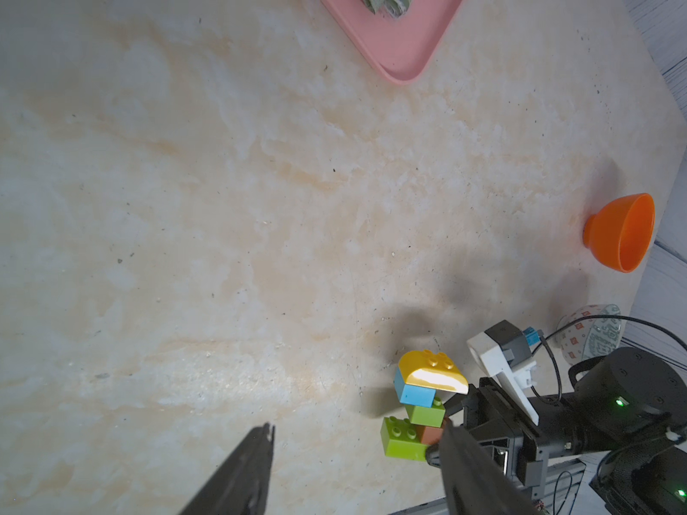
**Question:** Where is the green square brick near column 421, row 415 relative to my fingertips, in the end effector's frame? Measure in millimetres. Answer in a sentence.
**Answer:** In the end effector's frame, the offset from the fingertips to the green square brick near column 421, row 415 is 71 millimetres right, 154 millimetres down and 127 millimetres forward.

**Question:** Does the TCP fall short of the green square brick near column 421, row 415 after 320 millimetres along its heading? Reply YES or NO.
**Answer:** NO.

